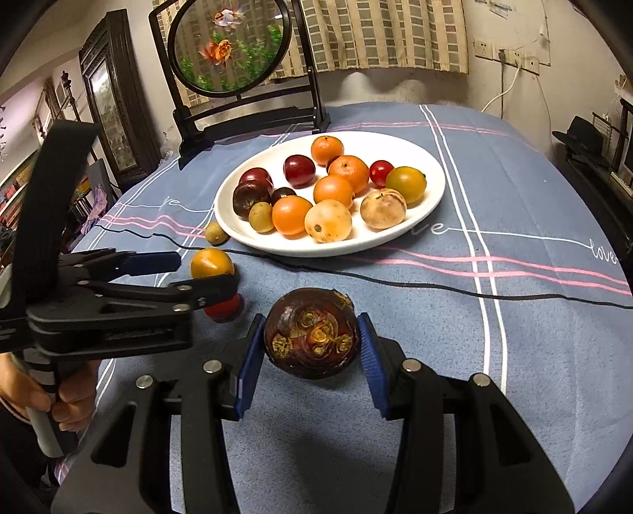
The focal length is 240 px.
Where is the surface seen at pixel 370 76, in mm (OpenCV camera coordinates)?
(244, -780, 810)

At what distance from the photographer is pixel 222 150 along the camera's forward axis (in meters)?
0.48

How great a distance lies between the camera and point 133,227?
13.04 inches

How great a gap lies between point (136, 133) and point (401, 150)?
1.60m

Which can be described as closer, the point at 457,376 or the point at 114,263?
the point at 457,376

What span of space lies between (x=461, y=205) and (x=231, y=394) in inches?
9.81

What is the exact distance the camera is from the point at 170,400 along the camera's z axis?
6.0 centimetres

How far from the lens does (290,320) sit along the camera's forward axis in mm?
101

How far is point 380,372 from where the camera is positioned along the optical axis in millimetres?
75

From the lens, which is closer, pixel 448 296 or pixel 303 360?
pixel 303 360

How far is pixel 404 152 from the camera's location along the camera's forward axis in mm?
274

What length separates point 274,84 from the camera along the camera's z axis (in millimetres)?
869

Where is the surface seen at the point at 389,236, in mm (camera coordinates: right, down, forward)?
(55, -16, 170)

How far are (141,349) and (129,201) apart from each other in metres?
0.50

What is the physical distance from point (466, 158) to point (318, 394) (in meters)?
0.33

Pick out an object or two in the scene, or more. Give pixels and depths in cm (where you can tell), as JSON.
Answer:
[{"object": "black stand", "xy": [237, 95], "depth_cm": 42.4}, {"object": "small green-brown fruit", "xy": [216, 233], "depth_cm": 24.0}, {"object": "red tomato", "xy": [226, 308], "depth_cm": 17.2}, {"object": "black cable", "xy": [474, 294]}, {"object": "dark brown mangosteen", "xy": [311, 333], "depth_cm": 9.9}, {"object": "yellow-orange fruit", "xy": [212, 264], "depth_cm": 18.7}]

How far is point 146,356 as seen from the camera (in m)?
0.16

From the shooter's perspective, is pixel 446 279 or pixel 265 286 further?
pixel 265 286
